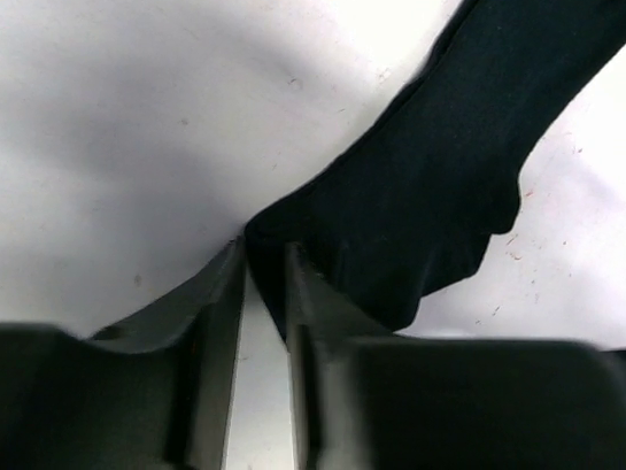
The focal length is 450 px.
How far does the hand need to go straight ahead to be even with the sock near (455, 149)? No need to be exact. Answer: 5 centimeters
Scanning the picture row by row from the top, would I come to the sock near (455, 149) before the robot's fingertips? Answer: Yes
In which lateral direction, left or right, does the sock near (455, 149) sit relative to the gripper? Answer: Right
